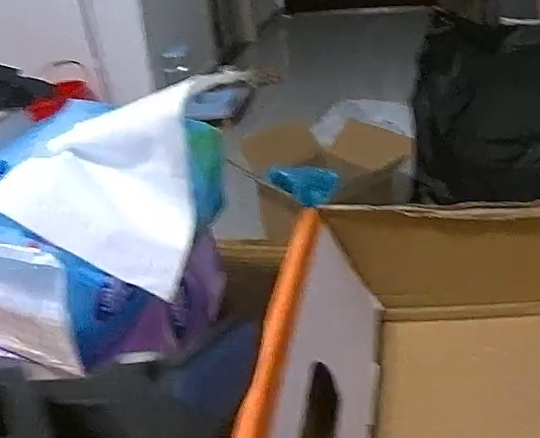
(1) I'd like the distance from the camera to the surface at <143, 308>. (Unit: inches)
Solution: 10.0 in
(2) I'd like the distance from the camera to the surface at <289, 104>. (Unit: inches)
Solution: 111.7 in
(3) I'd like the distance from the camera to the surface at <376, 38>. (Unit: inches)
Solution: 142.3 in
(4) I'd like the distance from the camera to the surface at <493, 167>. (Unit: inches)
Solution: 48.3 in
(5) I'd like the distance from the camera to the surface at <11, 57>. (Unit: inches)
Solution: 104.8 in
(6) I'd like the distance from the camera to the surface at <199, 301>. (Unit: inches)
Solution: 12.7 in
